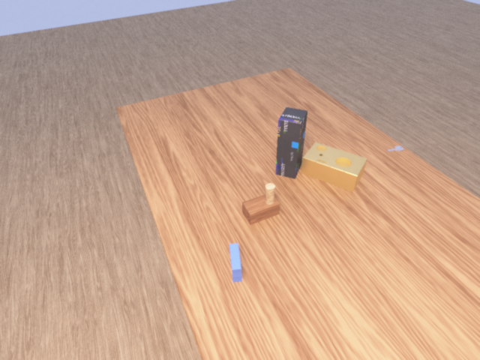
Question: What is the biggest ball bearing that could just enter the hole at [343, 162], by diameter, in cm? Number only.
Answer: 3.5

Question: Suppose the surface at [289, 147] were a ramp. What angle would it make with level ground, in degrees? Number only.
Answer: 90

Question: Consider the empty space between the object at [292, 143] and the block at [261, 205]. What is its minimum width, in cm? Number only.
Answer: 9.1

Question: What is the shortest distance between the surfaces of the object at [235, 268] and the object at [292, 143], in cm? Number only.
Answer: 24.2

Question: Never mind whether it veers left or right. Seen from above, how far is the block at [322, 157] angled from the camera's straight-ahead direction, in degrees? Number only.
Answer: 55

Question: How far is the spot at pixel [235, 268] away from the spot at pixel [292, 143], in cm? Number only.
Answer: 29.7

